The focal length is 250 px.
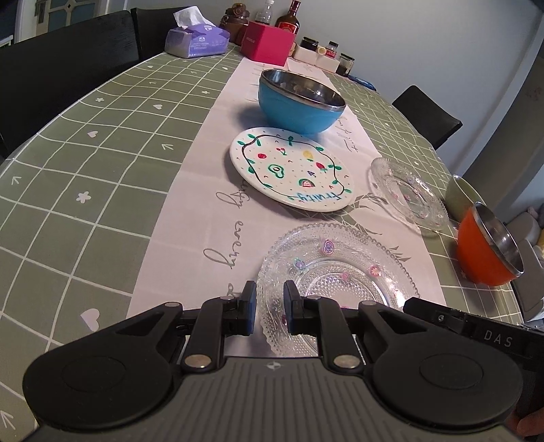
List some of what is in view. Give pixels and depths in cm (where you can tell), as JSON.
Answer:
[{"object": "white printed runner", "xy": [210, 153], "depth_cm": 26.3}, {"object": "clear glass plate", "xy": [340, 275]}, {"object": "green checked cloth", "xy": [85, 153], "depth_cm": 20.3}, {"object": "purple tissue pack", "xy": [197, 41], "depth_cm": 47.9}, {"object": "orange steel-lined bowl", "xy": [483, 251], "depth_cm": 23.1}, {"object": "white fruit-painted plate", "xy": [292, 168], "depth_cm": 27.9}]

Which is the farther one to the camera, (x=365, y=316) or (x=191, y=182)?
(x=191, y=182)

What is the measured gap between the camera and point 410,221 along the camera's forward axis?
304 mm

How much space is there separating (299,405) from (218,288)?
5.09 inches

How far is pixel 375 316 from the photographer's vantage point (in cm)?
8.4

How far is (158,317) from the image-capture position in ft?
0.274

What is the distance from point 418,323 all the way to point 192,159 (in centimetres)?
24.3

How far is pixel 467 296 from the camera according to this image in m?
0.245

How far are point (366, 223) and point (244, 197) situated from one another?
13.6cm

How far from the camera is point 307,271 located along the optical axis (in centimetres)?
19.1

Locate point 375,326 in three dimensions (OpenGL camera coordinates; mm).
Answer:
(35, -34, -77)

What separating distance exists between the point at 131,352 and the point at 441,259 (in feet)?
1.106

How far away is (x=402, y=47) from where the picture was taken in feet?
2.783

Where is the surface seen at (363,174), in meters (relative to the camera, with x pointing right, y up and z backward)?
(0.129, 0.074, -0.340)

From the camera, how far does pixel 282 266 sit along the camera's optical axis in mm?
185

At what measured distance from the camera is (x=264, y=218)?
222 millimetres

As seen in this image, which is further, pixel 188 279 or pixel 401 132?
pixel 401 132

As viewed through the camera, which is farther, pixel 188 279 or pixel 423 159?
pixel 423 159
